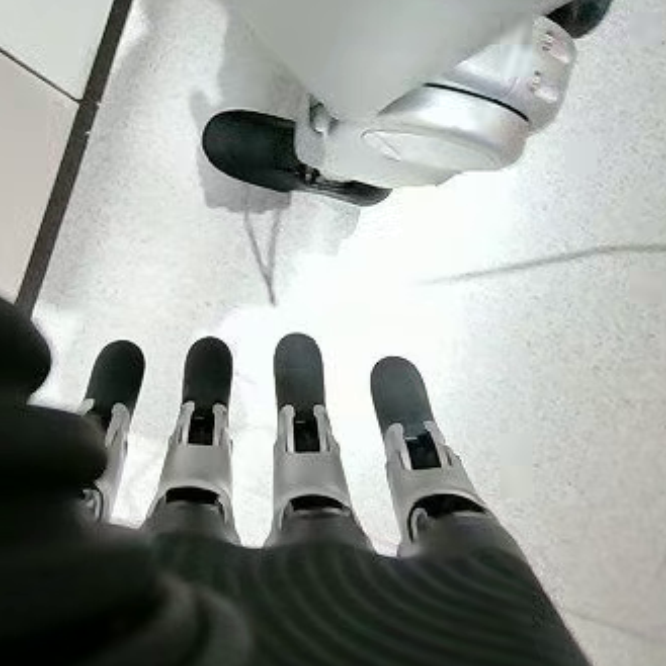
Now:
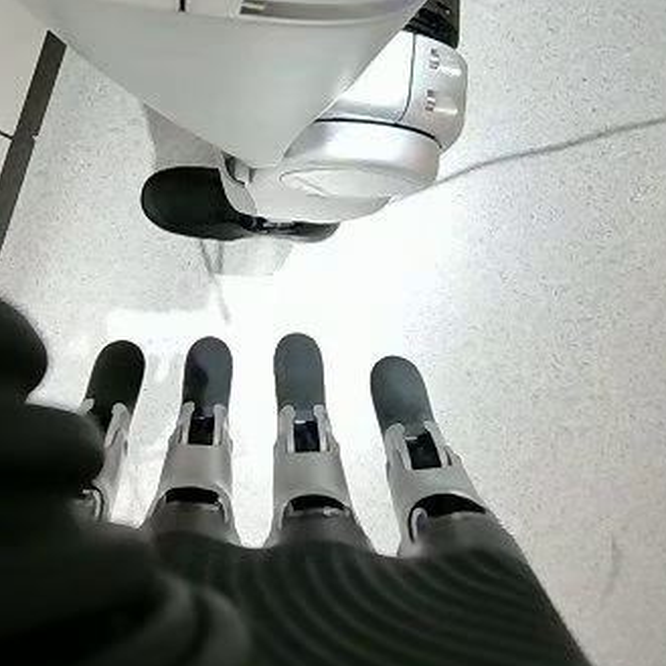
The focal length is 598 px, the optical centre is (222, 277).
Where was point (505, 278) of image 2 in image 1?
[569, 247]
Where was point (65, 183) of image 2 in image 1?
[133, 150]
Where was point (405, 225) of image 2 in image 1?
[467, 193]
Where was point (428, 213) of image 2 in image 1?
[491, 181]
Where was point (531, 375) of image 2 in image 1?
[594, 346]
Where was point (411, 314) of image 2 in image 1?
[471, 282]
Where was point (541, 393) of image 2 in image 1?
[604, 365]
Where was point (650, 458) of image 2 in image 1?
out of view
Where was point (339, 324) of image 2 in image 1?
[396, 291]
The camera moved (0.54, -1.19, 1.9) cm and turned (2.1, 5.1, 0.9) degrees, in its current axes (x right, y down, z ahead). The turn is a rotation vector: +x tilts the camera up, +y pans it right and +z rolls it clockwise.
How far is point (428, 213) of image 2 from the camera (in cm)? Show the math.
In image 1: (491, 181)
Lens distortion: small
Without the rotation = (491, 181) rotated by (-2.1, -5.1, -0.9) degrees = (427, 203)
Shift in y = 203 − 213 = -10 px
Pixels from centre = 203 − 277 = -74 px
Depth = (focal length × move down − pixels from centre × move ahead) ÷ shift = (598 × (-1.19) − (-74) × 1.9) ÷ (-10) = (-711.62 − (-140.6)) ÷ (-10) = -571.02 ÷ (-10) = 57.1 cm
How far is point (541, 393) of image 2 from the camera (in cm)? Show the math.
In image 1: (604, 365)
Lens distortion: small
Without the rotation = (604, 365) rotated by (-2.1, -5.1, -0.9) degrees = (536, 377)
Shift in y = 377 − 393 = -16 px
Pixels from centre = 377 − 277 = 100 px
Depth = (focal length × move down − pixels from centre × move ahead) ÷ shift = (598 × (-1.19) − 100 × 1.9) ÷ (-16) = (-711.62 − 190) ÷ (-16) = -901.62 ÷ (-16) = 56.4 cm
